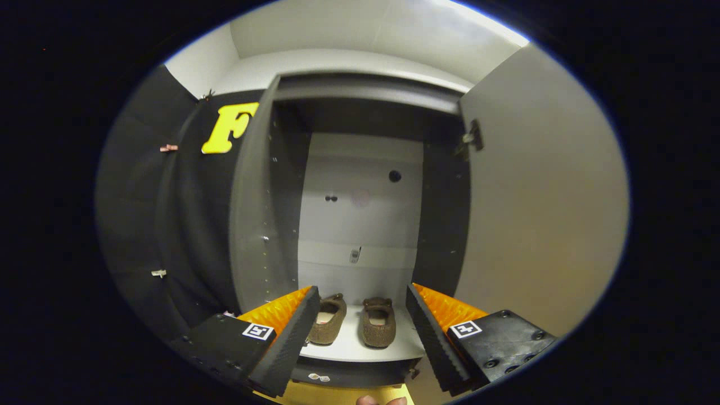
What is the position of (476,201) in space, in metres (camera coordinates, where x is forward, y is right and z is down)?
(0.244, 0.172, -0.005)

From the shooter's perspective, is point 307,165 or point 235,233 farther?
point 307,165

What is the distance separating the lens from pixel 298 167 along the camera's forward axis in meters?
0.433

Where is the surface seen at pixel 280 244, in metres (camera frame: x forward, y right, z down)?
(0.359, -0.185, 0.100)

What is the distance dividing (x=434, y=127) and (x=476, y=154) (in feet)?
0.563

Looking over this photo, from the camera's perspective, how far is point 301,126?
1.321 feet

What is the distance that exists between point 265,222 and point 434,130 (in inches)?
17.04

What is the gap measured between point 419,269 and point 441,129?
40.4 centimetres

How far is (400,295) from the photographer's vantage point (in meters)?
0.467

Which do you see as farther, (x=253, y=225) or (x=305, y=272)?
(x=305, y=272)

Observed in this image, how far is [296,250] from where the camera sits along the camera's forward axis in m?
0.447

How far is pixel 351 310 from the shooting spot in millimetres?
424

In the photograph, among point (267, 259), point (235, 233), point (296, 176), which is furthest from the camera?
point (296, 176)

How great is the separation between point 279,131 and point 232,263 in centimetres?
28.3

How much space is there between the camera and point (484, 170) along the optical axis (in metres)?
0.223

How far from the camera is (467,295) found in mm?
212

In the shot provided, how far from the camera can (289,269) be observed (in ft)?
1.321
